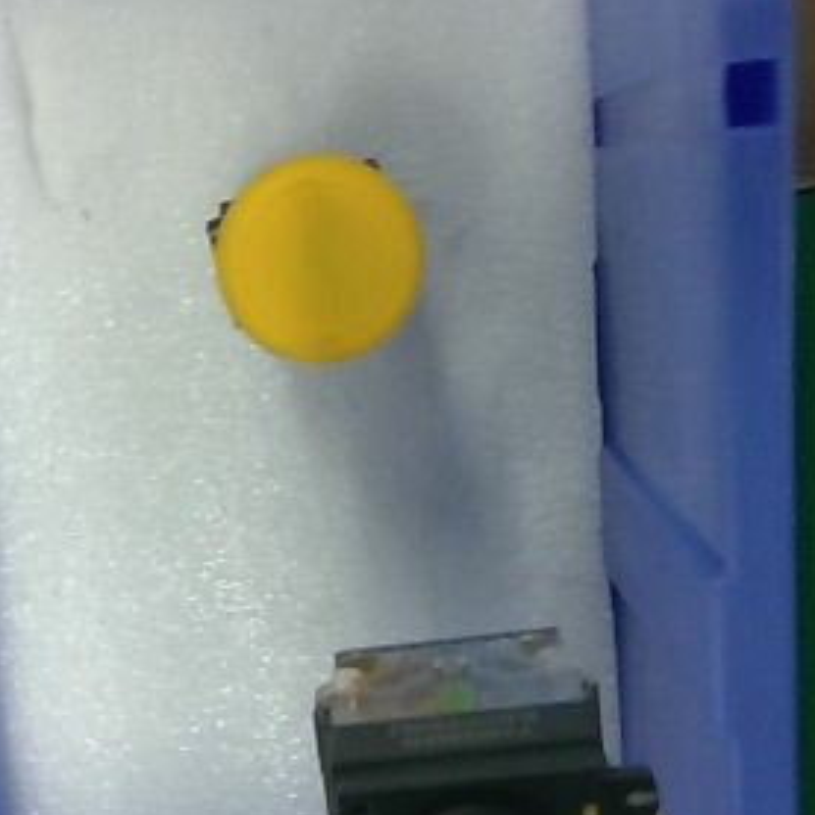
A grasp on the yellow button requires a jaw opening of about 4 cm.
